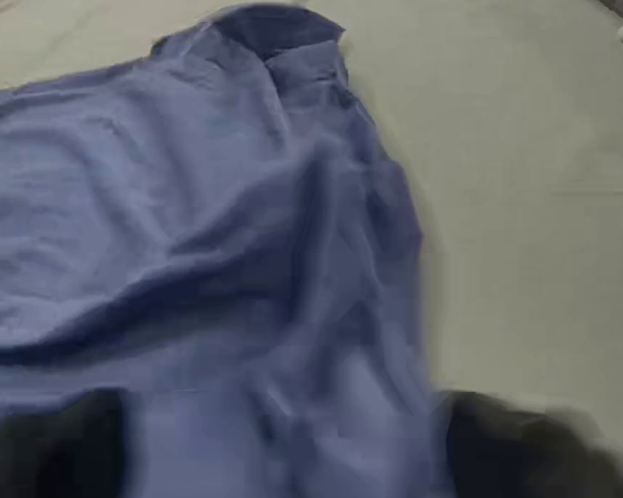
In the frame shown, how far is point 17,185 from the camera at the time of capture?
245 mm

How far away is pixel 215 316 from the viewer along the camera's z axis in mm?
179

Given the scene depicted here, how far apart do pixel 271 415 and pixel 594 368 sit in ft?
0.50

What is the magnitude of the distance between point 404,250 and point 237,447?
0.393ft

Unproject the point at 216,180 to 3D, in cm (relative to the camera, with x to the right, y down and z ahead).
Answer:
(-5.5, -3.9, 23.1)

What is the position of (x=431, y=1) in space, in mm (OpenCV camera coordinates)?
(169, -333, 480)

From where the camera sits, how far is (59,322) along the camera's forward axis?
0.17m

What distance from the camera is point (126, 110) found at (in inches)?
11.78

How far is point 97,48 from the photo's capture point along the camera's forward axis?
40.6 cm

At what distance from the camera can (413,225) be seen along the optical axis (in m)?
0.21

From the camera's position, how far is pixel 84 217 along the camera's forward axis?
0.735 feet

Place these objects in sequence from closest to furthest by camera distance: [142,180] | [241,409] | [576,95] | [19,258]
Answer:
[241,409], [19,258], [142,180], [576,95]

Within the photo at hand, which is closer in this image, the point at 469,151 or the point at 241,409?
the point at 241,409

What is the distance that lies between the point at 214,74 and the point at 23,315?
22.6cm

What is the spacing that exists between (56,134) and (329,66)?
0.752 feet

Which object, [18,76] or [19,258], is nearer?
[19,258]

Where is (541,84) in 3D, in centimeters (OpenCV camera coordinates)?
(22.4, -15.2, 33.5)

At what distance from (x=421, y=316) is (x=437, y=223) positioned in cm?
6.3

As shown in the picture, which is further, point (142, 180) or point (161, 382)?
point (142, 180)

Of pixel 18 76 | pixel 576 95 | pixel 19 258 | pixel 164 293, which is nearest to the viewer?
pixel 164 293

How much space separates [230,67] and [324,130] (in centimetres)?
10.6

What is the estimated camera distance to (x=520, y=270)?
20.4 centimetres

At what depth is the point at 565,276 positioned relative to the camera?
0.20 m
